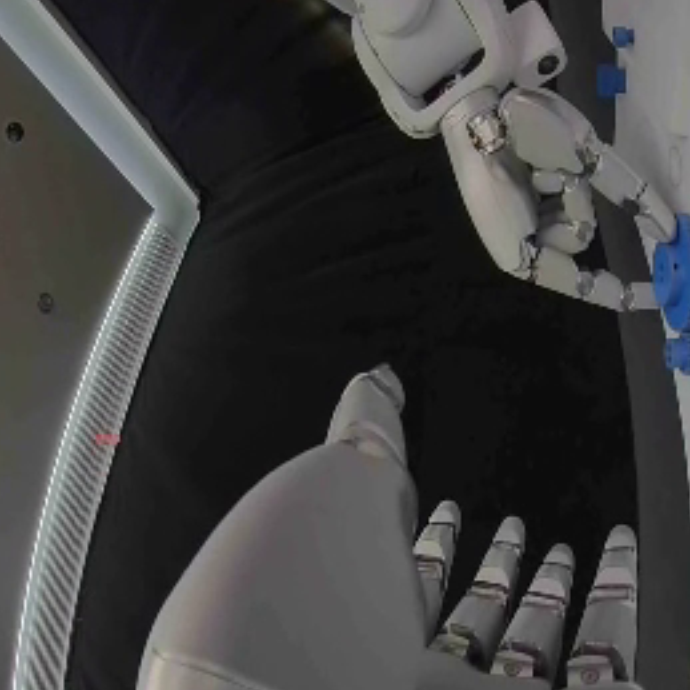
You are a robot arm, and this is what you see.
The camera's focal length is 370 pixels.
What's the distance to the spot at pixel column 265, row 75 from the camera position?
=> Roughly 112.3 centimetres.
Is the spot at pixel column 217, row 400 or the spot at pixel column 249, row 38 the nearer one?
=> Going with the spot at pixel column 217, row 400.
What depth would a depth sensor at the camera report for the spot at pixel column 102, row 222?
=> Its depth is about 120.8 centimetres.
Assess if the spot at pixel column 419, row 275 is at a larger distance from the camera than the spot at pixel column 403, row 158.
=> No.
